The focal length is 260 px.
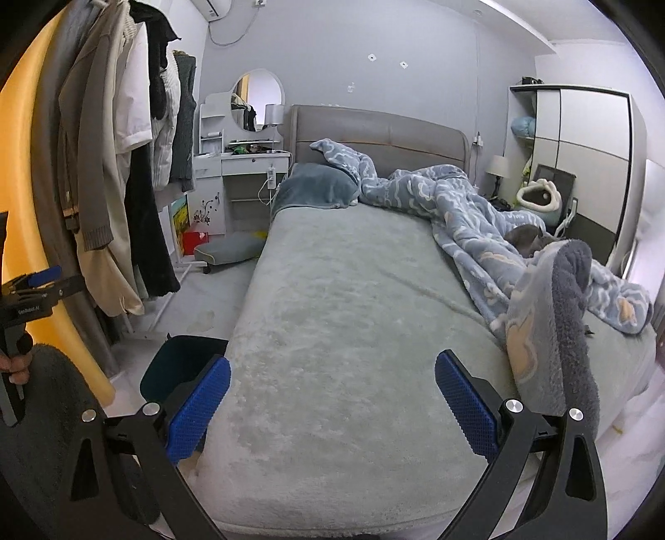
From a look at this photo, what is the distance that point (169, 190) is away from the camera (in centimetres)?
105.2

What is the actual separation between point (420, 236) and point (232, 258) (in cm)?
112.0

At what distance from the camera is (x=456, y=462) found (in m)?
0.193

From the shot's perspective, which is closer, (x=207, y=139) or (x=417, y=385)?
(x=417, y=385)

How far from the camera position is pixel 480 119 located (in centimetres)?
183.3

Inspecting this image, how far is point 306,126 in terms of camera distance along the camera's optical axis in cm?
164.8

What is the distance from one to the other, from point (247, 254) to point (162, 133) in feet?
3.054

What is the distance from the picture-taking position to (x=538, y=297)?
0.258 m

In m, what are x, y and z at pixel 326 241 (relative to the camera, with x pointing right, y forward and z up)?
(-0.015, 0.739, 0.110)

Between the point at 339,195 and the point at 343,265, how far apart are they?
699 mm

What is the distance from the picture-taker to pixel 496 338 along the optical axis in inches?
14.85

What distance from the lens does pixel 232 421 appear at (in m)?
0.235

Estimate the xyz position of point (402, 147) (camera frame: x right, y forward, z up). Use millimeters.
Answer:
(561, 1776, 1044)

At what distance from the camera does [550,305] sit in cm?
22.8

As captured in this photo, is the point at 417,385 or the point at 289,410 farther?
the point at 417,385

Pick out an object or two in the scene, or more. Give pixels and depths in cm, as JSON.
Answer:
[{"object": "floor cushion", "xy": [229, 249], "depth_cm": 148.8}]

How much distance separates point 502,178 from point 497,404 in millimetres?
2855

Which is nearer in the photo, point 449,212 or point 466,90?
point 449,212
